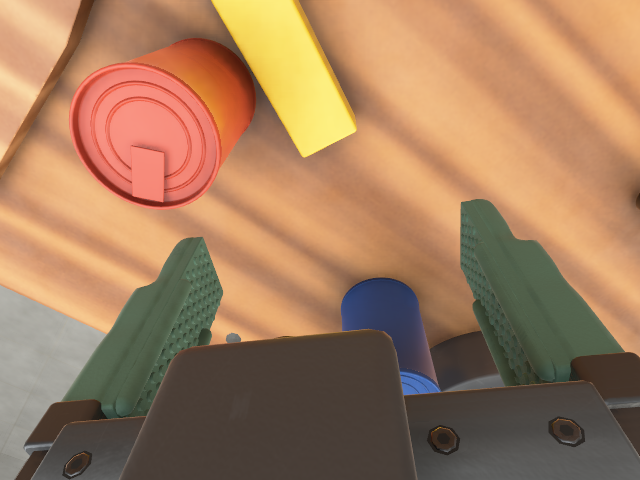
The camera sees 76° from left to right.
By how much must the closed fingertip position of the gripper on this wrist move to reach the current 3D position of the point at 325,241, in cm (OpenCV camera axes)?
(-0.1, -0.3, 13.9)

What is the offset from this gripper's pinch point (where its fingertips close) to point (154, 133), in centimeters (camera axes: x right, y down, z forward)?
(-7.4, -4.8, 1.3)

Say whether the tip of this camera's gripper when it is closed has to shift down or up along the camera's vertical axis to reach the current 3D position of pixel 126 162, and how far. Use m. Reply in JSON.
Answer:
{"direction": "up", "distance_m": 0.038}

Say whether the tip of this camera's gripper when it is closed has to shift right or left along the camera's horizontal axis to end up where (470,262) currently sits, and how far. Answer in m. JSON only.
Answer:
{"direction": "right", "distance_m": 0.046}

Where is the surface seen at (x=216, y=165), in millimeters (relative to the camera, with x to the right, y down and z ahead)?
(-44, -31, 173)

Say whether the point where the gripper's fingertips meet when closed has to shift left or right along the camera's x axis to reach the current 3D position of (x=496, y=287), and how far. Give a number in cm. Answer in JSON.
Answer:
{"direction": "right", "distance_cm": 4.1}

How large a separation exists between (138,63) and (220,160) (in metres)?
0.046

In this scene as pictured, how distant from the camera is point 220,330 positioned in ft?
1.140

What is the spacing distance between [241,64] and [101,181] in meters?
0.104

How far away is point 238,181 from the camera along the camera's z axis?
27.5cm

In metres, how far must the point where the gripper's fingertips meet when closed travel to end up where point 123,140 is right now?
0.100

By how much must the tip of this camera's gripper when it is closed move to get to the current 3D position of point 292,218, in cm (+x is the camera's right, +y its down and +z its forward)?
(-2.4, -1.9, 13.0)

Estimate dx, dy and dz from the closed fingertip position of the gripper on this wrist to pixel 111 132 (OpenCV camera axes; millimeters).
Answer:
(-92, -49, 13)

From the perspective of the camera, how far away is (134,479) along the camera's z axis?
0.042 metres

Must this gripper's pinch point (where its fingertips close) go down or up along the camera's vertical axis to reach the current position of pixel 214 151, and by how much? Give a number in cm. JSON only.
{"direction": "up", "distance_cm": 4.1}

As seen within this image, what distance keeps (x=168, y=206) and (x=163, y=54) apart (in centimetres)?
6.6

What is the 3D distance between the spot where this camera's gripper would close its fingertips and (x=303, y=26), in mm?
116

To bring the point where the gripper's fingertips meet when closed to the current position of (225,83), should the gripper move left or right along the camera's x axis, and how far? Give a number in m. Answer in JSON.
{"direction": "left", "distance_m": 0.050}

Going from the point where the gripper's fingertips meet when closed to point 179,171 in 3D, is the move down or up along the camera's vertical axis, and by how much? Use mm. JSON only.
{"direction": "up", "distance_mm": 34}

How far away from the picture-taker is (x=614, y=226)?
0.927 ft
